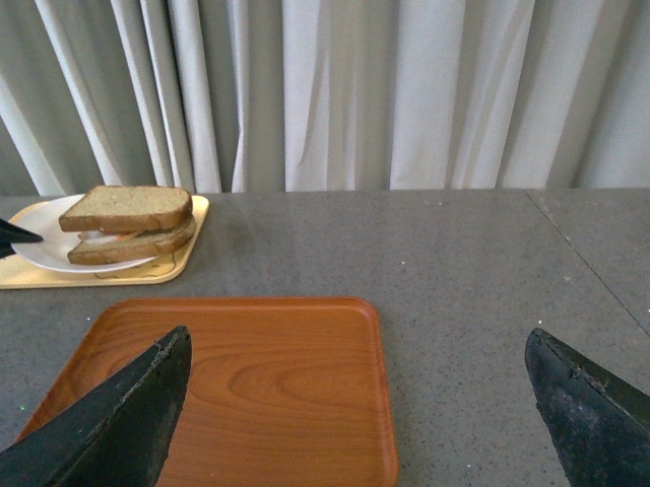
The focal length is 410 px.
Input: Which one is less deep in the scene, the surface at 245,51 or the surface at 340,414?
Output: the surface at 340,414
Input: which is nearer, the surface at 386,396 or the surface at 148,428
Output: the surface at 148,428
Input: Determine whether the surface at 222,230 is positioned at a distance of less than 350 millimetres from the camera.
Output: no
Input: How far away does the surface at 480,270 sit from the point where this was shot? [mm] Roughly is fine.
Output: 518 millimetres
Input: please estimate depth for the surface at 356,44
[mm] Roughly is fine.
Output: 575 millimetres
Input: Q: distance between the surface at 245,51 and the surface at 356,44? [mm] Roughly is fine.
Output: 160 millimetres
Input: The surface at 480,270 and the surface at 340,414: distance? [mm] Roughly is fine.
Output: 277 millimetres
